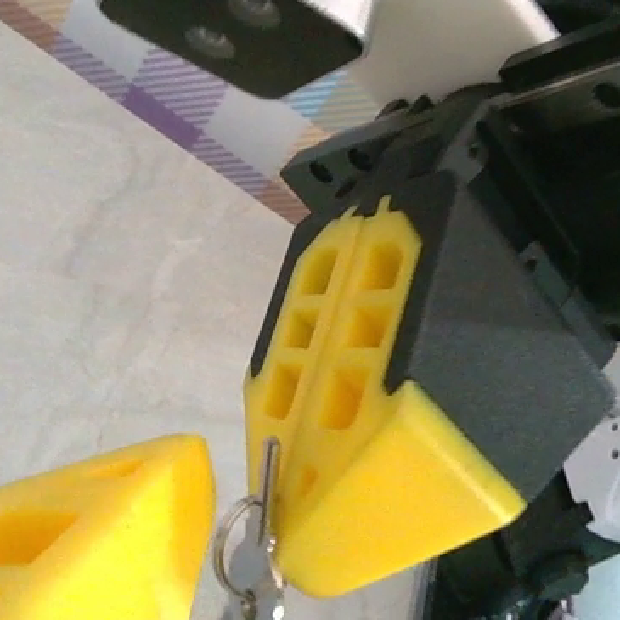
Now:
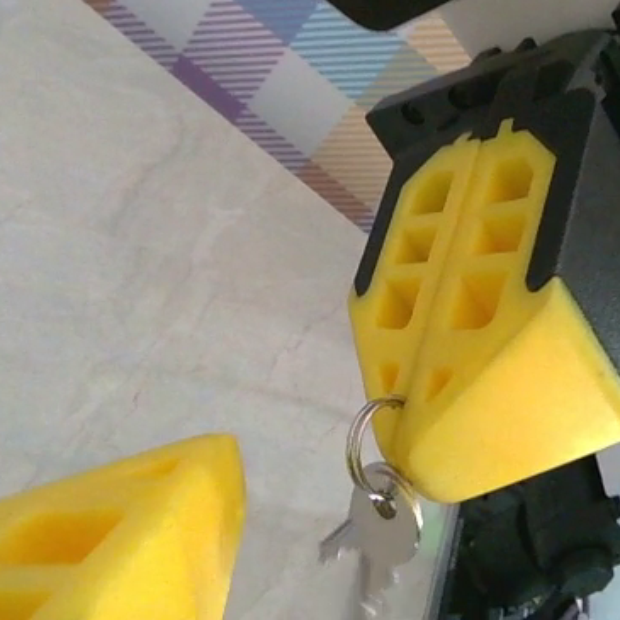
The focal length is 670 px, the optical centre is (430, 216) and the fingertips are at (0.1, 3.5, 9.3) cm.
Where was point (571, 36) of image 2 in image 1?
[463, 95]
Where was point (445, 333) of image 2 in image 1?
[315, 431]
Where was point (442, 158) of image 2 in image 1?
[330, 233]
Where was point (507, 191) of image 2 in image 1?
[381, 276]
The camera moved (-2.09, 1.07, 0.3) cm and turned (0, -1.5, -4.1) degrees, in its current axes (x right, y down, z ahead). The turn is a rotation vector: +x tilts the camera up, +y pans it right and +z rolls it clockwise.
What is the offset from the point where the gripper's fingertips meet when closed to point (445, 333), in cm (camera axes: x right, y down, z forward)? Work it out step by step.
Same point in image 1: (315, 431)
Lens distortion: small
Corrected for the turn = (315, 431) rotated by (0, 1.5, 4.1) degrees = (318, 422)
Parallax in x = 318 - 445 = -127 px
Pixels from centre = 318 - 430 = -112 px
Depth = (focal length · move right - pixels from centre · move ahead) / parallax = (670 · (-2.09) - (-112) · 0.3) / (-127) = (-1400.3 - (-33.6)) / (-127) = -1366.7 / (-127) = 10.8 cm
Right of the camera = (x - centre x) · depth / focal length = (445 - 430) · 10.8 / 670 = 0.2 cm
Down from the camera = (y - centre y) · depth / focal length = (333 - 216) · 10.8 / 670 = 1.9 cm
Offset = (right, down, depth) - fingertips = (0.2, 1.9, 10.8) - (0.1, 3.5, 9.3) = (0.1, -1.6, 1.5) cm
Between the fingers? no
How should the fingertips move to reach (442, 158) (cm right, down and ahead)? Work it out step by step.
Same point in image 1: (330, 233)
Lens distortion: small
Corrected for the turn = (330, 233) rotated by (0, 1.5, 4.1) degrees = (347, 226)
Parallax in x = 347 - 442 = -95 px
Pixels from centre = 347 - 430 = -83 px
Depth = (focal length · move right - pixels from centre · move ahead) / parallax = (670 · (-2.09) - (-83) · 0.3) / (-95) = (-1400.3 - (-24.9)) / (-95) = -1375.4 / (-95) = 14.5 cm
Right of the camera = (x - centre x) · depth / focal length = (442 - 430) · 14.5 / 670 = 0.3 cm
Down from the camera = (y - centre y) · depth / focal length = (158 - 216) · 14.5 / 670 = -1.3 cm
Offset = (right, down, depth) - fingertips = (0.3, -1.3, 14.5) - (0.1, 3.5, 9.3) = (0.2, -4.8, 5.2) cm
Between the fingers? no
